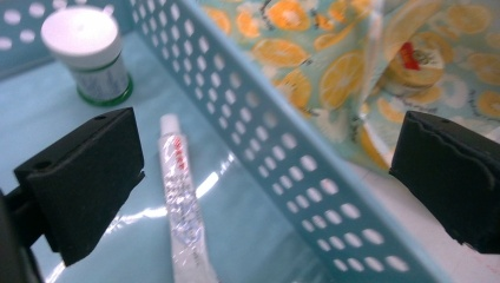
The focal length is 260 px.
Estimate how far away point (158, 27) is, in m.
0.185
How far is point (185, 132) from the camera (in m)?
0.197
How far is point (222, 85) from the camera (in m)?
0.156
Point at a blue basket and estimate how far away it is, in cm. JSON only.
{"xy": [367, 250], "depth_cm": 12.7}
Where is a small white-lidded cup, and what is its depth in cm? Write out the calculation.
Pixel: (80, 31)
Opposite edges: (69, 69), (119, 35)
Apparent size = √((119 − 69)² + (69 − 35)²) = 60 px
Real size ≈ 3.6 cm
Depth = focal length × real size ÷ apparent size = 260 × 3.6 ÷ 60 = 15.6 cm
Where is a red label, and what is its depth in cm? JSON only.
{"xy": [410, 63], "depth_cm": 24.4}
